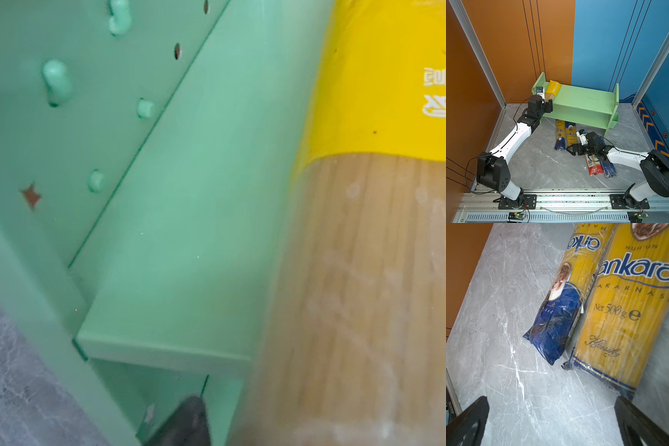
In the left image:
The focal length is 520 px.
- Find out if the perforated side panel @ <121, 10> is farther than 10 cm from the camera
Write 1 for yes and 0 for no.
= 1
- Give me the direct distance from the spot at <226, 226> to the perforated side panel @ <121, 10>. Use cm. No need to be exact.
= 6
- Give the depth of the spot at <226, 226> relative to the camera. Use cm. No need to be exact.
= 16
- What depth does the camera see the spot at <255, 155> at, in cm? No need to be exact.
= 18
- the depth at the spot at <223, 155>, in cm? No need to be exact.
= 18
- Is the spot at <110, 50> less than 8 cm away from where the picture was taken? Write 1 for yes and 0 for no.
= 0
